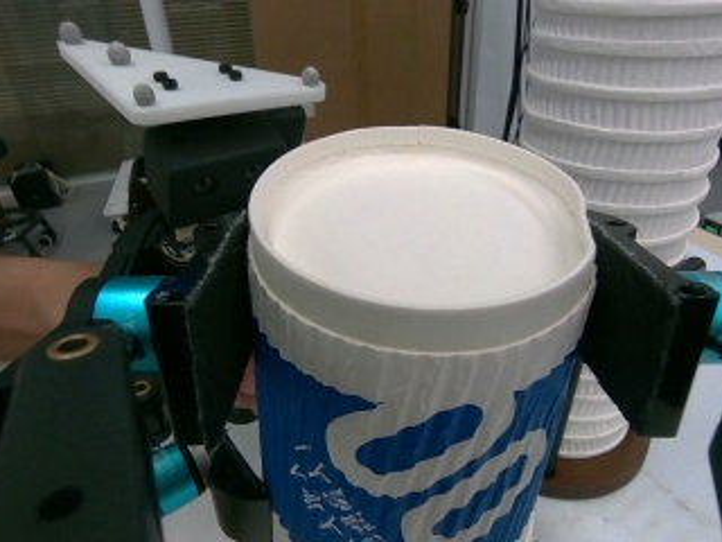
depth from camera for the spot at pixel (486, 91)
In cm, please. Roughly 195.4 cm from the viewpoint.
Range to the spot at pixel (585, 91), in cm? Close to 17.1 cm.
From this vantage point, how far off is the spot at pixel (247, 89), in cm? The depth is 15.3 cm.
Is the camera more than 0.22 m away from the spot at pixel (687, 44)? No
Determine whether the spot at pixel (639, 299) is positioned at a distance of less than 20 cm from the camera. Yes
